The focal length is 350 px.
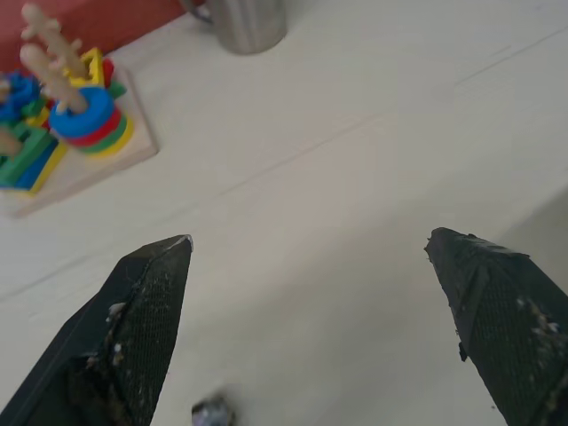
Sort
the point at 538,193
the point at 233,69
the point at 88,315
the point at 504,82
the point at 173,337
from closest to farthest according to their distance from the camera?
the point at 88,315, the point at 173,337, the point at 538,193, the point at 504,82, the point at 233,69

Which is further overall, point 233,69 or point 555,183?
point 233,69

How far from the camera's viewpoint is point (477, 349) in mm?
79

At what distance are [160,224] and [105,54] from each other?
0.780 feet

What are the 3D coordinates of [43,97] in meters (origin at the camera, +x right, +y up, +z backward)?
(-0.209, 0.104, -0.303)

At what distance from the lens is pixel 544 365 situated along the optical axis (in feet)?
0.20

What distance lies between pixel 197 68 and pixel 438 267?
30.9cm

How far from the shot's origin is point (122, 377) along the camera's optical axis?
0.201 ft

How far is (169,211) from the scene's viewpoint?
25.6 cm

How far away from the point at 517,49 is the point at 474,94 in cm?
6.5

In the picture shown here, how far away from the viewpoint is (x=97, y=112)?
0.26m

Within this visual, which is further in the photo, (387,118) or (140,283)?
(387,118)

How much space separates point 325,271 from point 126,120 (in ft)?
0.67

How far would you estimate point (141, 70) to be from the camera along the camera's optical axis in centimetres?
34.7

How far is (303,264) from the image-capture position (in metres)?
0.21

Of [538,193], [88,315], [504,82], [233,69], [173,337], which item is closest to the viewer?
[88,315]

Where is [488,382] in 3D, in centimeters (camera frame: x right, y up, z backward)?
(4.4, -3.6, -7.5)

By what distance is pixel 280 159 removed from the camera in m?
0.26

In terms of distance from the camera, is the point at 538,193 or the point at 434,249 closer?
the point at 434,249

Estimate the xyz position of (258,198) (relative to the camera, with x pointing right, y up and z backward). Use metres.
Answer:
(-0.017, 0.012, -0.247)

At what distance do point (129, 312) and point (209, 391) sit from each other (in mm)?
144

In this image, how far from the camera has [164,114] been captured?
31.0 centimetres
